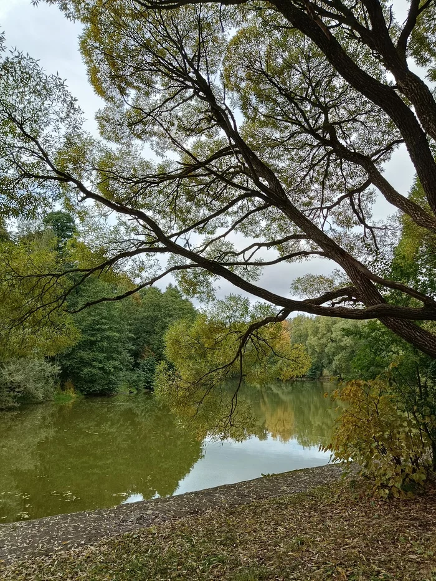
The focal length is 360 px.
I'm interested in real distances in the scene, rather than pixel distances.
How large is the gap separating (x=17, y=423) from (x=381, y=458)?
1354 centimetres

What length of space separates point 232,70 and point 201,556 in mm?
5901

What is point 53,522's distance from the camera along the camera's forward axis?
5.06 metres

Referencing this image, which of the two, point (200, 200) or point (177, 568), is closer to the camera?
point (177, 568)

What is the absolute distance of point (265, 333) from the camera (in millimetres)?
7141

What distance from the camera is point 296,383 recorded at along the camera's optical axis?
3112cm

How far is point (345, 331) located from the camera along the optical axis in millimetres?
5836

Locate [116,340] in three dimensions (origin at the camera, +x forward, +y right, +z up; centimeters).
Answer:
(2412, -676, -335)

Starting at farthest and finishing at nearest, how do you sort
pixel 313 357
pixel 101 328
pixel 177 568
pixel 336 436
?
pixel 313 357, pixel 101 328, pixel 336 436, pixel 177 568

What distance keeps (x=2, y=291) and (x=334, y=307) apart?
12.4 feet

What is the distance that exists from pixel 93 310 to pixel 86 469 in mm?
14136

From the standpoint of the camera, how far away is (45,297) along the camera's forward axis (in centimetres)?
458

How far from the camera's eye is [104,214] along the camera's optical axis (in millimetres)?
4891

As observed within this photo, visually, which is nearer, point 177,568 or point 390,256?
point 177,568

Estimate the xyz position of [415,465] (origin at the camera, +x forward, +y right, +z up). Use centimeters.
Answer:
(432, 236, -210)

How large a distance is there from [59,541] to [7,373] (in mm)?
11951

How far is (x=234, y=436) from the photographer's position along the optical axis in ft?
20.7

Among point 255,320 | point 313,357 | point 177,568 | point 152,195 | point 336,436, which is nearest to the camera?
point 177,568

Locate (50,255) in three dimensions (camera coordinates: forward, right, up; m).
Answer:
(5.37, -2.49, 0.51)

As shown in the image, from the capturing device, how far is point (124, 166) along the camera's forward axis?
18.0 feet

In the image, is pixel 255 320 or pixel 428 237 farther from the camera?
pixel 255 320

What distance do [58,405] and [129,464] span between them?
34.6ft

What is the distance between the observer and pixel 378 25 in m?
3.15
